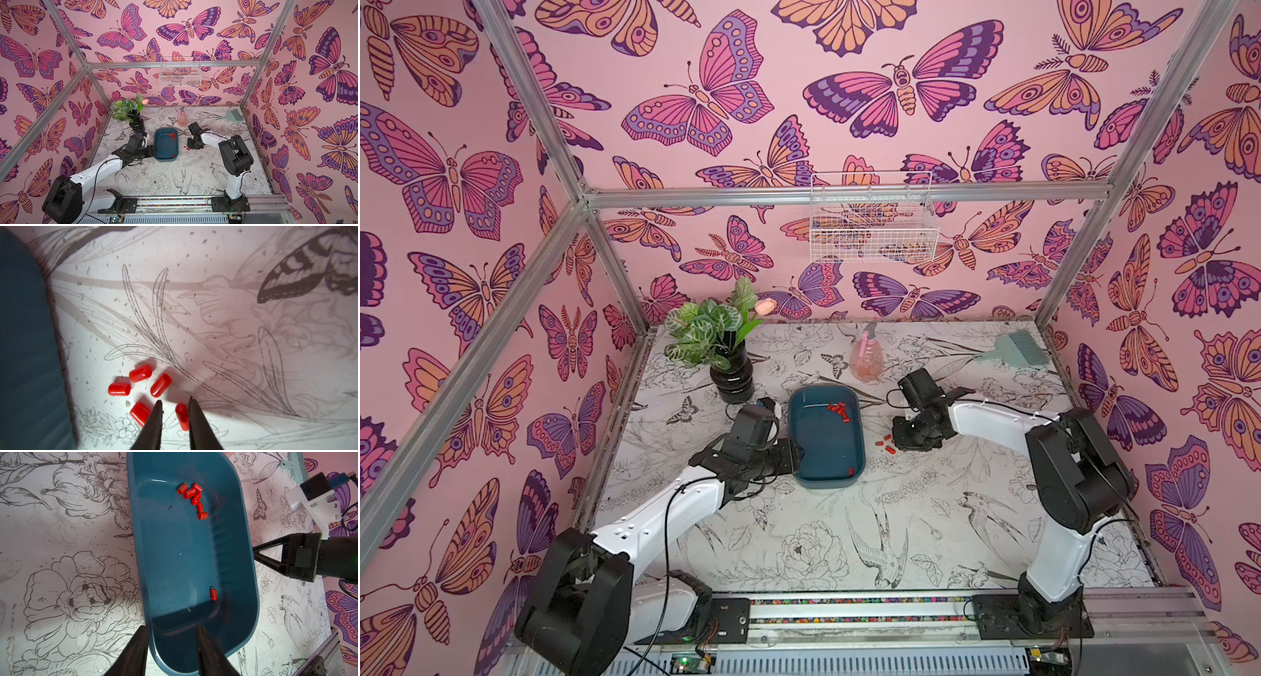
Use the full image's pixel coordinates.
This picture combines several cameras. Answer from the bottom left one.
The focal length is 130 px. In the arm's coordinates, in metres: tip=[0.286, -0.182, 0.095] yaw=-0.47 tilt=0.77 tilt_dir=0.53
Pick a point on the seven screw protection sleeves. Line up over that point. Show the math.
Seven screw protection sleeves: pixel (197, 498)
Spot straight below the gripper: (144, 611)
Gap right in the image ~ 0.079 m
Gap up in the image ~ 0.167 m
Image right, in the arm's axes = (cos(yaw), sin(yaw)) = (cos(-0.47), sin(-0.47)) = (0.892, -0.453)
Image up, in the arm's axes = (-sin(yaw), cos(yaw)) = (0.453, 0.892)
Move = gap right * image right + gap up * image up = 0.079 * (0.892, -0.453) + 0.167 * (0.453, 0.892) = (0.146, 0.113) m
New position = tip + move = (0.286, -0.182) + (0.146, 0.113) = (0.432, -0.069) m
Length of the move = sqrt(0.146**2 + 0.113**2) = 0.185 m
Lined up before the move (within 0.02 m)? 0.185 >= 0.02, so no
